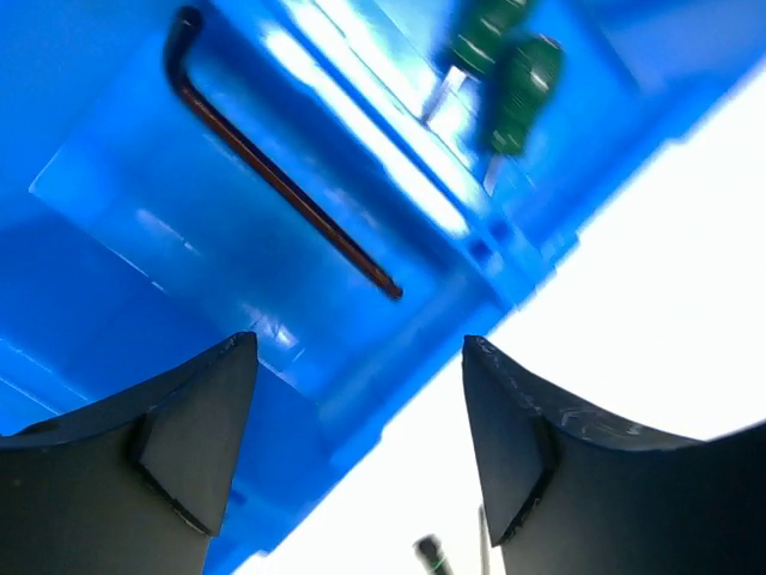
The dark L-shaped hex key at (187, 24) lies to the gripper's left.
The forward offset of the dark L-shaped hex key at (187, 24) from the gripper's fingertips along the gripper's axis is 16.3 cm.
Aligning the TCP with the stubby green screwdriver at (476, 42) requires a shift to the right.
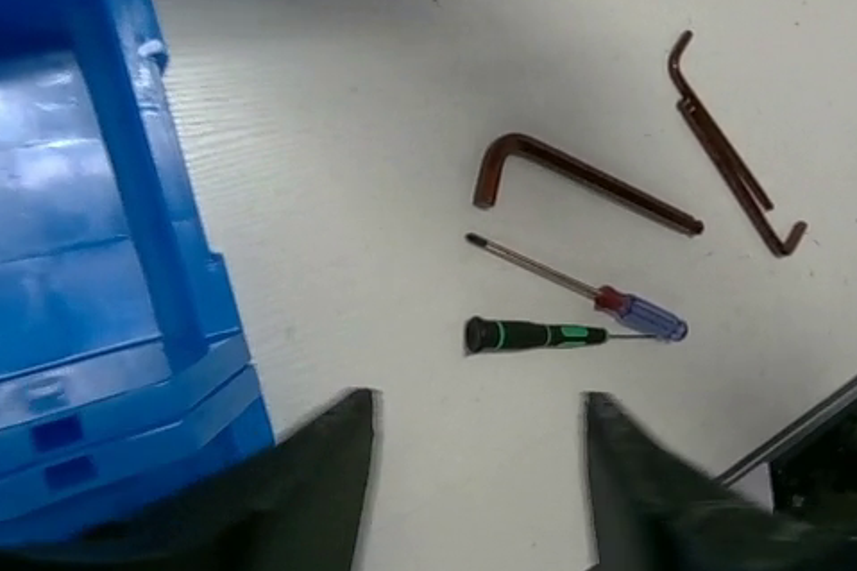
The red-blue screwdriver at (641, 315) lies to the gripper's right.
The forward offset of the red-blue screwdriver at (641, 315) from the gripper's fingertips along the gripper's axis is 20.5 cm.
